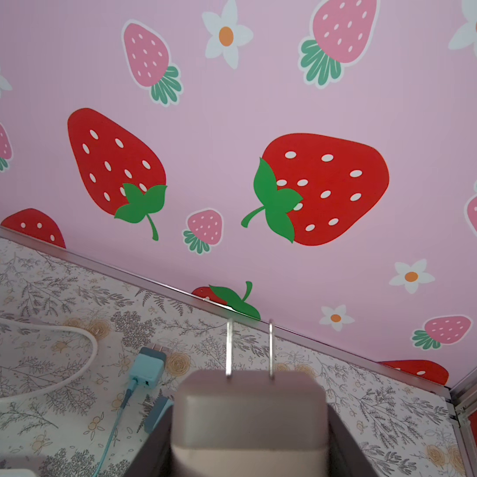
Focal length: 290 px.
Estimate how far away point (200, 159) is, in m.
0.453
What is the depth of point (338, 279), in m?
0.505
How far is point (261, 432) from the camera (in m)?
0.075
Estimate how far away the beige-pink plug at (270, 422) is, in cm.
7.5
